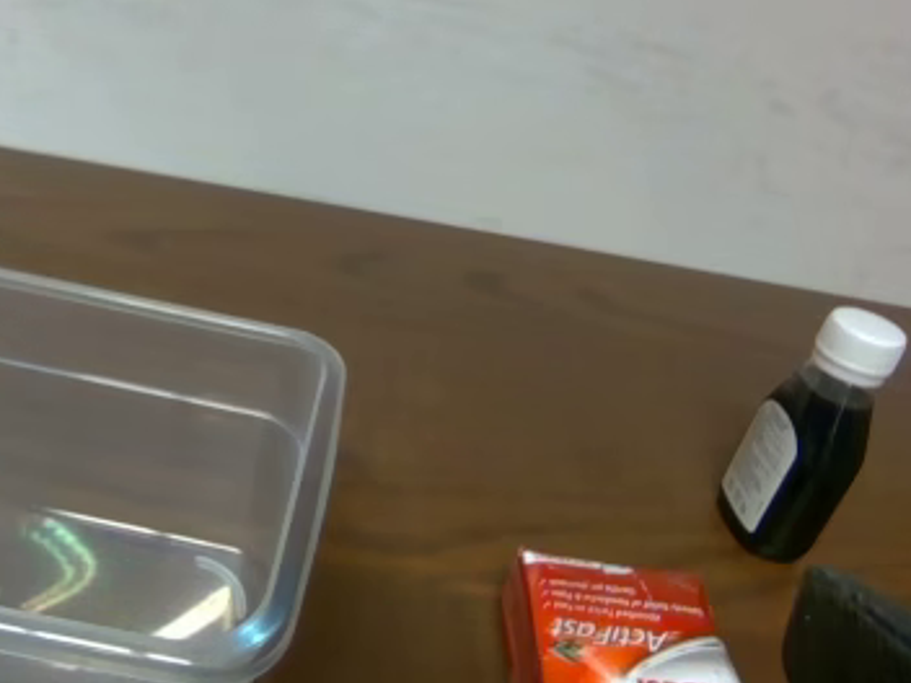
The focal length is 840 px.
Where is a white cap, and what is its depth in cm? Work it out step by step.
Location: (863, 340)
Edge pixels: (843, 379), (875, 314)
Span in the image = √((875 − 843)² + (379 − 314)²) = 72 px
Physical span ≈ 2.9 cm
Distance from the camera = focal length × physical span ÷ span in the image = 840 × 2.9 ÷ 72 = 33.8 cm
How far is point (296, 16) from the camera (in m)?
0.55
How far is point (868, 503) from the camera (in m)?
0.42
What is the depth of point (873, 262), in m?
0.62
